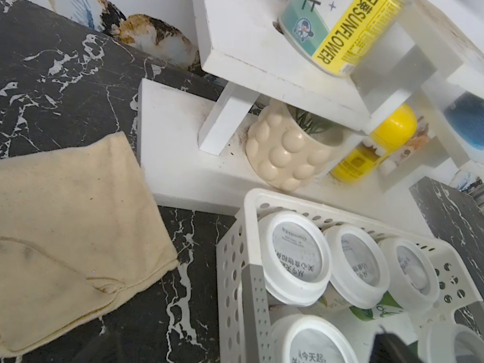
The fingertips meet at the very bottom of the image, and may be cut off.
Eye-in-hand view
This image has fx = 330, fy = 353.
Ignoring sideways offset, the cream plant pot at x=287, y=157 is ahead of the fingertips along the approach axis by twenty-six centimetres.
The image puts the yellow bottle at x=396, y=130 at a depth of forty-two centimetres.
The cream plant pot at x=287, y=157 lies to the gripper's right.
